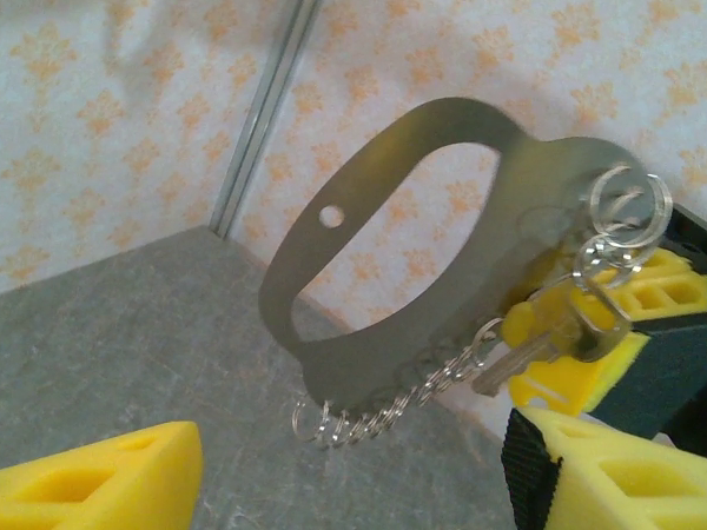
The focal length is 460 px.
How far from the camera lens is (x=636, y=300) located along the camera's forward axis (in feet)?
0.481

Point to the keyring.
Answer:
[364, 351]

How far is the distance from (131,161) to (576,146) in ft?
1.916

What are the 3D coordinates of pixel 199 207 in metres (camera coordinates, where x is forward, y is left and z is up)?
(0.782, 0.261, 0.097)

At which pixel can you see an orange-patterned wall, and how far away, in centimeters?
(117, 106), 51.6 centimeters

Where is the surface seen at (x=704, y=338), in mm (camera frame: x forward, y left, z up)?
(137, -103, -22)

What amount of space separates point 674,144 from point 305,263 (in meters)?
0.558

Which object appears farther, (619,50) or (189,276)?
(189,276)

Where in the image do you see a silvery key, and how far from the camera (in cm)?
[529, 351], 14.5 cm

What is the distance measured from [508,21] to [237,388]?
567mm

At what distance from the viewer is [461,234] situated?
26.83 inches

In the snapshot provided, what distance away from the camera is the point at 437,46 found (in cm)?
61.4

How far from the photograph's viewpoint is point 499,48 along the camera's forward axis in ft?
1.919

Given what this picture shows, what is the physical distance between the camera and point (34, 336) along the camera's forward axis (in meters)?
0.506

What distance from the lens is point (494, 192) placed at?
5.47 inches

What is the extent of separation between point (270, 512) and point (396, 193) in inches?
17.90

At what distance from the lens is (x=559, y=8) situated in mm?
545

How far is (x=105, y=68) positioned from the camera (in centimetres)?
47.5

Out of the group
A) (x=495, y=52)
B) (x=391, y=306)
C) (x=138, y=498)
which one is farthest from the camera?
(x=391, y=306)

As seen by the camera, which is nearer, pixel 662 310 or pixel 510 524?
pixel 662 310
